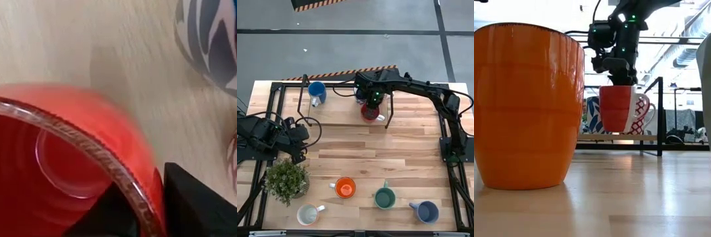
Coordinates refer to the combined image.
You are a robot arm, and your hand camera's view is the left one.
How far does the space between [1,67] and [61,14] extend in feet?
0.154

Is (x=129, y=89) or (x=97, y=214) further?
(x=129, y=89)

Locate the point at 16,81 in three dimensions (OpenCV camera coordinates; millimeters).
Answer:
(-60, -22, 176)

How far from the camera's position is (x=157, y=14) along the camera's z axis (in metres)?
0.172

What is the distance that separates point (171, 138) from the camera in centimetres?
18.3

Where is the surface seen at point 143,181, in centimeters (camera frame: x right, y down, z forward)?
(0.6, 1.6, 7.5)

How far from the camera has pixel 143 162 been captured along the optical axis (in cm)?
9.3

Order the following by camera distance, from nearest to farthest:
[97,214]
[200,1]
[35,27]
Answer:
[97,214]
[200,1]
[35,27]

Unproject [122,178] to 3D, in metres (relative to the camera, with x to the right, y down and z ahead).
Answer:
(0.001, 0.014, 0.069)

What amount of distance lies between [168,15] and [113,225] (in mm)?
141

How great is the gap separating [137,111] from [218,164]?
0.204 ft

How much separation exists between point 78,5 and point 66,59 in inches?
1.24

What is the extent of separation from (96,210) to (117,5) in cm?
13.4

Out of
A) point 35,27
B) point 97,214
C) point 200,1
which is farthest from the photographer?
point 35,27

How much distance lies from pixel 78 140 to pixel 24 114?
0.014m

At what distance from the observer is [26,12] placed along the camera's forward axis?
0.170m

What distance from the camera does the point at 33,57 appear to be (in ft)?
0.572

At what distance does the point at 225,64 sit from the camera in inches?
3.59

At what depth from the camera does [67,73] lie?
0.176 m

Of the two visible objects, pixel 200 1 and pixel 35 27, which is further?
pixel 35 27

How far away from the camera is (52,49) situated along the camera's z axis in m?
0.174

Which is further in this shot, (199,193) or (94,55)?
(94,55)

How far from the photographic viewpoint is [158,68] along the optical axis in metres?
0.177
